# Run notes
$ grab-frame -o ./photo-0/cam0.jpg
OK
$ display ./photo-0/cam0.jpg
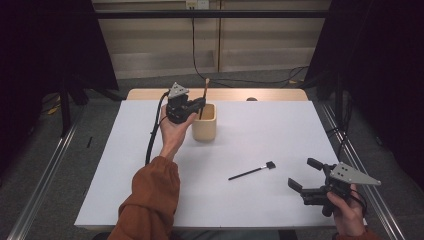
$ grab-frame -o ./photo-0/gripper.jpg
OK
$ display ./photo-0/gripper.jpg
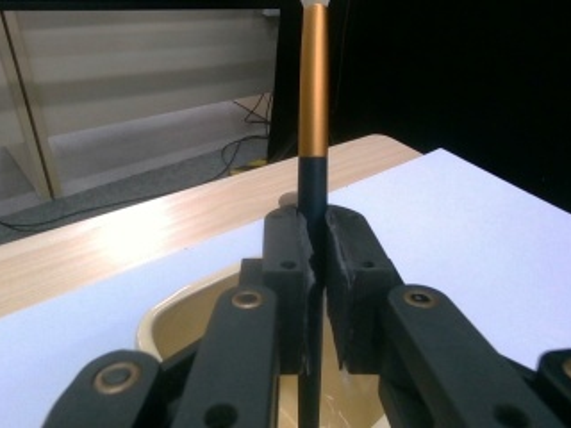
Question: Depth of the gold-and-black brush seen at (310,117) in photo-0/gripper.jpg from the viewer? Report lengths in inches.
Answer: 4.2 inches or so.

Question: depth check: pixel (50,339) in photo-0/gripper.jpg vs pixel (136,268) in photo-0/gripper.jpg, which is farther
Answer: Pixel (136,268) in photo-0/gripper.jpg, I'd say.

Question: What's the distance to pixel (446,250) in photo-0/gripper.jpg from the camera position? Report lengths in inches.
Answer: Depth: 14.4 inches.

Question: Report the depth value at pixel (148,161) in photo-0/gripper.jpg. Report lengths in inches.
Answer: 63.9 inches or so.

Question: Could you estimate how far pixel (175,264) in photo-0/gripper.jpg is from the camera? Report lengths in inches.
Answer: Estimated at 11.8 inches.

